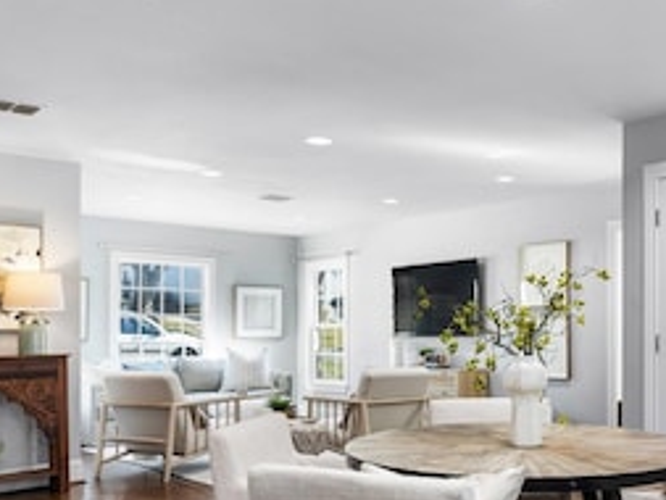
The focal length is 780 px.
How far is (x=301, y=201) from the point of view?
7.40 meters

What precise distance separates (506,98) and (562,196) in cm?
300

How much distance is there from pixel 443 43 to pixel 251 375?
6.21m

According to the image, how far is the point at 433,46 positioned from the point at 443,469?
188 centimetres

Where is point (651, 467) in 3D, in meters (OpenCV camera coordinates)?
(0.91, 0.62, 2.05)

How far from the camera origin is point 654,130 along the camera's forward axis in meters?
4.19

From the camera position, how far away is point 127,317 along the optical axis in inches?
344

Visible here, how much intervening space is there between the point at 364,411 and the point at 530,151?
226 cm

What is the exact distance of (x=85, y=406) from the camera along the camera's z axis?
320 inches

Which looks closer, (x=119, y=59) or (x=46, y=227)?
(x=119, y=59)

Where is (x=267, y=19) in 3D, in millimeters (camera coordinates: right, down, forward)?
(-225, -871, 3154)

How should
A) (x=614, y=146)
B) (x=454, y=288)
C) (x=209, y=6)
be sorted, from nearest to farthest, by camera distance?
(x=209, y=6)
(x=614, y=146)
(x=454, y=288)

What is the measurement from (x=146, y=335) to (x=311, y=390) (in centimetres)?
211

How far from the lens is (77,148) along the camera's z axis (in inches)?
216

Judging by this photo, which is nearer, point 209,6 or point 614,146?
point 209,6

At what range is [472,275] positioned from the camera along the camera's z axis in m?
7.46

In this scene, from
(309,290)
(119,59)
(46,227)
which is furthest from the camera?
(309,290)

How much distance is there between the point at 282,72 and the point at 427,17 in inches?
37.4

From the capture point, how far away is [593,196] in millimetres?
6536

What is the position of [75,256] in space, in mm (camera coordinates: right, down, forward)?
(-1756, 72, 5845)

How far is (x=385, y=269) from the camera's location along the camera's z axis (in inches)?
342

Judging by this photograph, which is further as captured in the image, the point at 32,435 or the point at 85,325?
the point at 85,325

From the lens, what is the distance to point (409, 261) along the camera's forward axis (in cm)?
837
